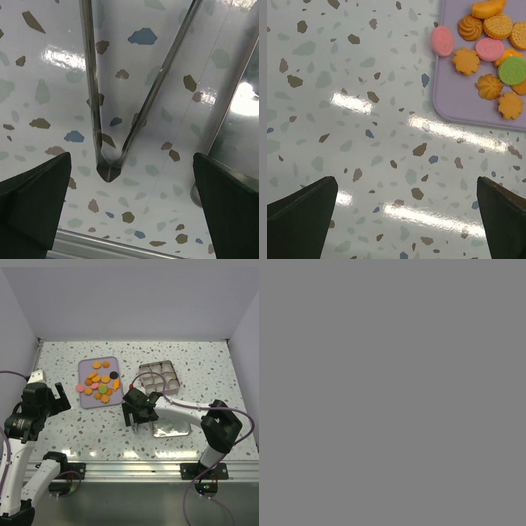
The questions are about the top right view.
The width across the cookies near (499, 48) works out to 0.05 m.
